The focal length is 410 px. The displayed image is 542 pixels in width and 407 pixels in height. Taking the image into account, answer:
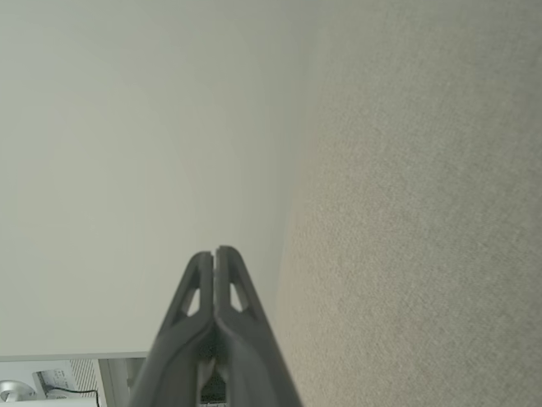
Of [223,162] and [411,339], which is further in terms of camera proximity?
[223,162]

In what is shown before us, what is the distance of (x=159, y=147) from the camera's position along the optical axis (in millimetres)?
738

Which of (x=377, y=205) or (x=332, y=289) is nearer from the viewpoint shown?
(x=377, y=205)

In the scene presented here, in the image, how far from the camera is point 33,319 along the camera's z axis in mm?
891

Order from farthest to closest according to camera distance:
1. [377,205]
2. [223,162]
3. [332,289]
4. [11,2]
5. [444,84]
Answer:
[223,162] > [11,2] > [332,289] > [377,205] > [444,84]

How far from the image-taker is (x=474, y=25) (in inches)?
6.60

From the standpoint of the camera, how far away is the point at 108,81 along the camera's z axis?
2.168ft

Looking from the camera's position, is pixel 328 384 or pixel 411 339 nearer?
pixel 411 339

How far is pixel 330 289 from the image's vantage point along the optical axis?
32.4cm

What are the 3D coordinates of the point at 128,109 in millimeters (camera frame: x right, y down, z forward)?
(-252, -166, 691)

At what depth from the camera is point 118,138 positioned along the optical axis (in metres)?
0.71

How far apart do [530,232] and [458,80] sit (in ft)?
0.22

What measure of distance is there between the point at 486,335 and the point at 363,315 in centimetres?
10.5

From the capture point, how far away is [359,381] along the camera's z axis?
27.6 centimetres

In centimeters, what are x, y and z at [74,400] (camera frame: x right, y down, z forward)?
(-61.4, 62.1, 121.6)

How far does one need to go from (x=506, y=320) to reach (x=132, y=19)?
646 mm

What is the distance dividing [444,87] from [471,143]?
0.03 metres

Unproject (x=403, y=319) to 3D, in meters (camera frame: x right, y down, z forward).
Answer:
(0.068, 0.060, 0.226)

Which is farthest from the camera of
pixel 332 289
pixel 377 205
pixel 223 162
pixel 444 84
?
pixel 223 162

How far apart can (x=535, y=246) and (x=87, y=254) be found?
83.5cm

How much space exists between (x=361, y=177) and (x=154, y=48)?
20.28 inches

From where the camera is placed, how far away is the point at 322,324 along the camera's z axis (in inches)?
13.43

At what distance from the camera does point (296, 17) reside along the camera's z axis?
2.184 ft
